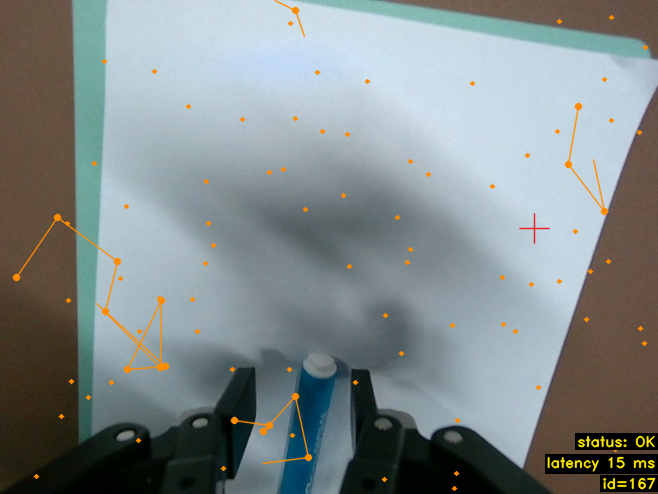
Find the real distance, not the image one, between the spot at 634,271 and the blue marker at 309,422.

157 millimeters

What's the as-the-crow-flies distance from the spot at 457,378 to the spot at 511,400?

28 millimeters

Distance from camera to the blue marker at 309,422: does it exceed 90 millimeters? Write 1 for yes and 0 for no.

1

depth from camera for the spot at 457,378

183 millimeters

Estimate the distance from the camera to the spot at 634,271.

169 millimeters

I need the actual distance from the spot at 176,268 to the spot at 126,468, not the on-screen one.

92 millimeters

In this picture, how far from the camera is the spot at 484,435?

189 millimeters

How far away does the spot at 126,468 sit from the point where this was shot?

101 millimeters

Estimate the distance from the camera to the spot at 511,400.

184 millimeters

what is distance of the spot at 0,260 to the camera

182 millimeters

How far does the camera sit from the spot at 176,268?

177 millimeters

